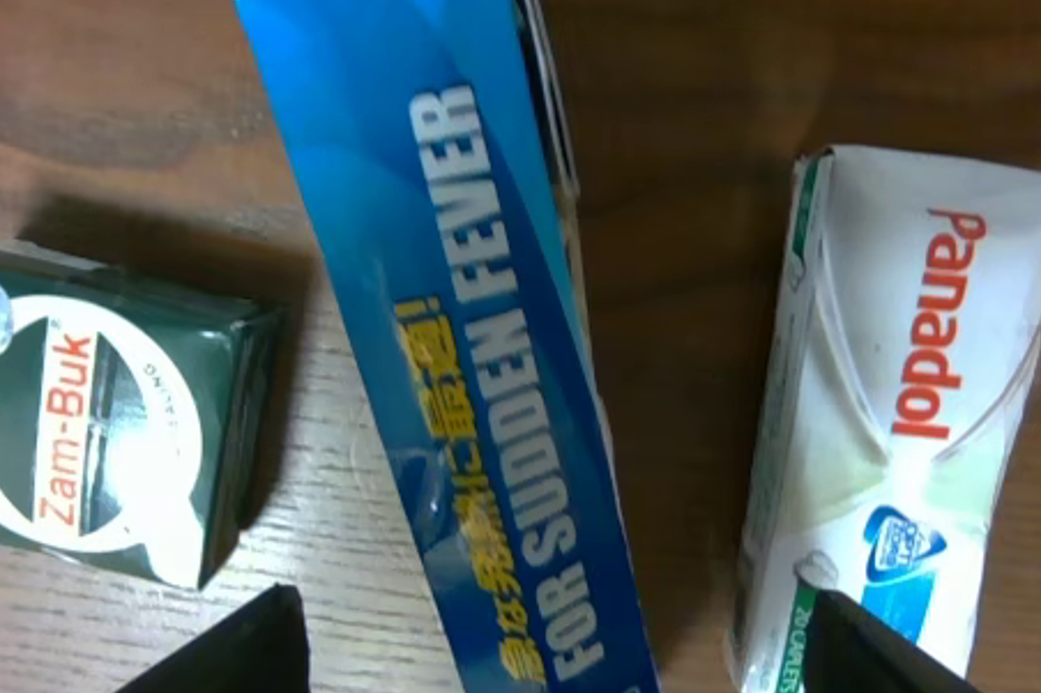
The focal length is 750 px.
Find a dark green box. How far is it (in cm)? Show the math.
Location: (97, 367)
Opposite edges: (53, 553), (114, 270)
Apparent size = √((114 − 53)² + (553 − 270)²) = 289 px
True size ≈ 6.3 cm
Depth = focal length × true size / apparent size = 750 × 6.3 / 289 = 16.3 cm
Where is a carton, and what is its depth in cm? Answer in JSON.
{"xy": [926, 235], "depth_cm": 14.3}
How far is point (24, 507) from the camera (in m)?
0.158
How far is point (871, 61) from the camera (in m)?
0.162
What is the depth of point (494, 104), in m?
0.065
